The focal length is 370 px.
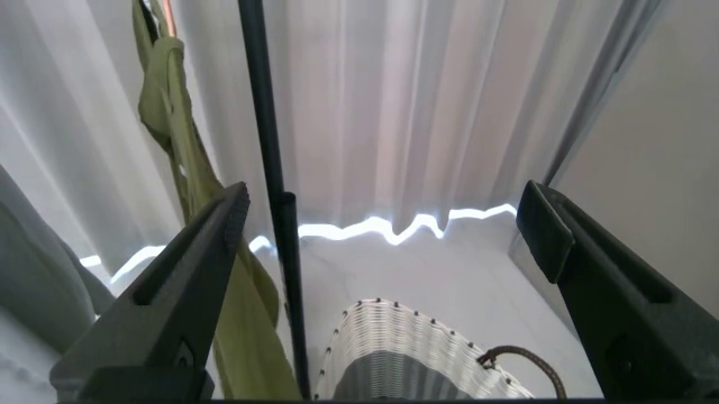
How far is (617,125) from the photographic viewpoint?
1.075 metres

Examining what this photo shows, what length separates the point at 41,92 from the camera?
900 mm

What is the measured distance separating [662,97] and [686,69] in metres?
0.080

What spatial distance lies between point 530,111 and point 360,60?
2.355 feet

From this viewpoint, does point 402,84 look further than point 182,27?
Yes

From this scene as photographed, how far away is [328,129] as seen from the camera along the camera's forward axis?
117.6 cm

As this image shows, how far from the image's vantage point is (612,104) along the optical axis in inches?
42.97

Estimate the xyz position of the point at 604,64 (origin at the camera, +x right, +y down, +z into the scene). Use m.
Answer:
(0.804, -0.445, 1.176)

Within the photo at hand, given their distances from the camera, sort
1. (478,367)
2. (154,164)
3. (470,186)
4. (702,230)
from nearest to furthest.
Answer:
(478,367), (702,230), (154,164), (470,186)

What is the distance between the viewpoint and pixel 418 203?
1.481 meters

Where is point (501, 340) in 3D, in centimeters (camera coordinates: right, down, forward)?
(45.9, 44.9, 115.9)

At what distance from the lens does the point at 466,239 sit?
59.07 inches

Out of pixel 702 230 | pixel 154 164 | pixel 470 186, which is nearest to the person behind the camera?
pixel 702 230

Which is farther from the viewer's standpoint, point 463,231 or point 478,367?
point 463,231

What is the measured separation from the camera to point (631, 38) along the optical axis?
42.34 inches

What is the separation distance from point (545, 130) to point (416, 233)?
25.94 inches

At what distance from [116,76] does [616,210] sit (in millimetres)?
1457

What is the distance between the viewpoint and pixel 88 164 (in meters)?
1.044

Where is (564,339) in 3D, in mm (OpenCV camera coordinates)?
(672, 454, 1175)

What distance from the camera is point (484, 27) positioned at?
3.552ft

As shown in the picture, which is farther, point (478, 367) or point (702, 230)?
point (702, 230)

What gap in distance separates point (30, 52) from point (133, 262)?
2.357 ft

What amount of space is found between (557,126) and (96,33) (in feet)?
4.968
